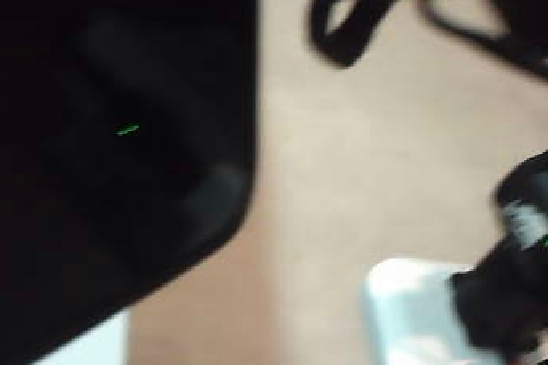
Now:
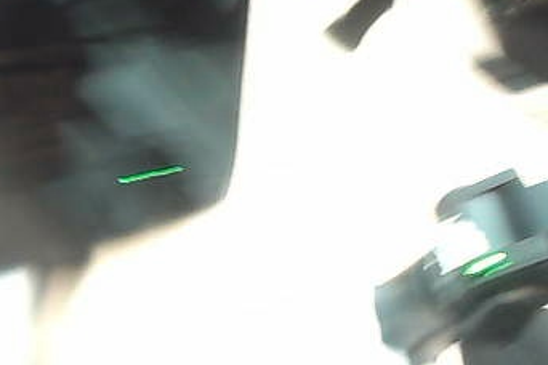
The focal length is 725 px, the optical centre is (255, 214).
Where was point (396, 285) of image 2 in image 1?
[478, 276]
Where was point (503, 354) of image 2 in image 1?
out of view
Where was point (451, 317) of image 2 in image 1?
[539, 297]
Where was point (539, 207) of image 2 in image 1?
out of view
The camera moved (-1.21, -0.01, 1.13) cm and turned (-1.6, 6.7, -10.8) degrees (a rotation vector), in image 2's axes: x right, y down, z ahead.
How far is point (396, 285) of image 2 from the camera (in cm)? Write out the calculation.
Match in image 1: (478, 276)
Lens distortion: small
Without the rotation = (478, 276) rotated by (1.6, -6.7, 10.8) degrees = (375, 286)
Parallax in x = 375 - 396 = -21 px
Pixels from centre = 375 - 255 = 120 px
Depth = (focal length · move right - pixels from centre · move ahead) / parallax = (725 · (-1.21) - 120 · 1.13) / (-21) = (-877.25 - 135.6) / (-21) = -1012.85 / (-21) = 48.2 cm
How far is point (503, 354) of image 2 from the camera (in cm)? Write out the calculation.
Match in image 1: out of view, so can't triangulate
Depth by eye ≈ 56.5 cm
